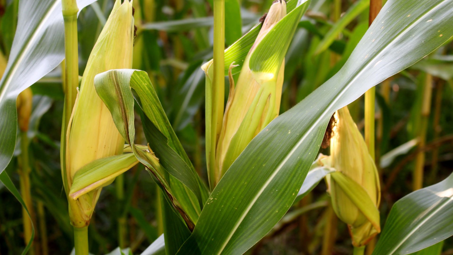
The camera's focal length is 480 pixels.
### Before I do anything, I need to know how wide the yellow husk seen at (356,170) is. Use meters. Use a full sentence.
Width-wise, the yellow husk seen at (356,170) comes in at 0.067 m.

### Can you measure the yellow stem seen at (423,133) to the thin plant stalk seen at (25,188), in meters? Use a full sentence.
The yellow stem seen at (423,133) and the thin plant stalk seen at (25,188) sit about 0.976 m from each other.

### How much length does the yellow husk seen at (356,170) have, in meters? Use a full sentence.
Based on the photo, the length of the yellow husk seen at (356,170) is estimated at 0.193 m.

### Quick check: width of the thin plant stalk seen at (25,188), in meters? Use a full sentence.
The real-world width of the thin plant stalk seen at (25,188) is close to 0.018 m.

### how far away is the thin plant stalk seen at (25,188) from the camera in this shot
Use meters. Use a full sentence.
The camera depth at the thin plant stalk seen at (25,188) is 0.951 m.

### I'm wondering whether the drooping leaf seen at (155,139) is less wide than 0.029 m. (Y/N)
N

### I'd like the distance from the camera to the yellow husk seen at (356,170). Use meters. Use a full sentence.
Relative to the camera, the yellow husk seen at (356,170) sits at a depth of 0.657 m.

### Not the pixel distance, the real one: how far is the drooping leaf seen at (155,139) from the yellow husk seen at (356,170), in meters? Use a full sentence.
Measured point to point, the drooping leaf seen at (155,139) and the yellow husk seen at (356,170) are 0.283 m apart.

